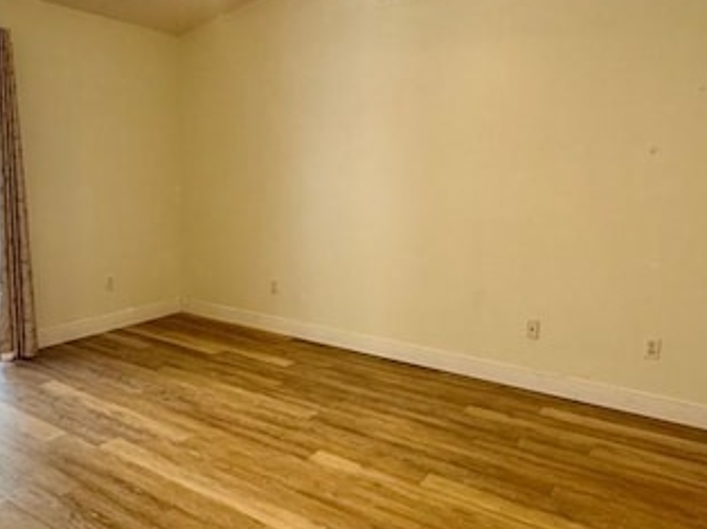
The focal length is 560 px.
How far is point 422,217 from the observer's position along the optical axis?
12.7 ft

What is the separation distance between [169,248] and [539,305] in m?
3.27

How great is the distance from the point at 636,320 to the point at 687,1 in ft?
5.47

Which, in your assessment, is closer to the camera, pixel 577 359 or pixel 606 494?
pixel 606 494

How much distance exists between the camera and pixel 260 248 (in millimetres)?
4701

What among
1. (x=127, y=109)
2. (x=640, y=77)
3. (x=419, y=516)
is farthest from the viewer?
(x=127, y=109)

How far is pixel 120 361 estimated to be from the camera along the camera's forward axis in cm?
384

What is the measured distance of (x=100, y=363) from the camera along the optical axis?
3778 mm

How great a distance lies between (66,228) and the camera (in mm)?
4170

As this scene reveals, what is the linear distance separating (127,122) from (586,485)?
4111 mm

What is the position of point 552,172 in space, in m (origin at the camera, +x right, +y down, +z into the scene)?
(1.13, -0.54, 3.39)

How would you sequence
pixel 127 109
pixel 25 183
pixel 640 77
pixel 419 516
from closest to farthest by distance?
pixel 419 516
pixel 640 77
pixel 25 183
pixel 127 109

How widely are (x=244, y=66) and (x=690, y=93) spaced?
10.2 ft

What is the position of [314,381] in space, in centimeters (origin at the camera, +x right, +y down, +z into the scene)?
(-28, 76, 364)

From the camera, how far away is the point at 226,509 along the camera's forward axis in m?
2.22

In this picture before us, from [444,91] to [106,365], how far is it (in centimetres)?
293

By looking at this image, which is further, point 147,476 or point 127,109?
point 127,109

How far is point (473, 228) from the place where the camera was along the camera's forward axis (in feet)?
12.1

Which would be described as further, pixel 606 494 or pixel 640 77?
pixel 640 77

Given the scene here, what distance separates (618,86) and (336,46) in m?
1.88

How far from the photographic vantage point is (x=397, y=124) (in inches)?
153

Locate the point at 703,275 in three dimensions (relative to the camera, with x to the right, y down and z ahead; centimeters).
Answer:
(179, 6, 310)

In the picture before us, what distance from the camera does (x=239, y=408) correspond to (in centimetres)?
316
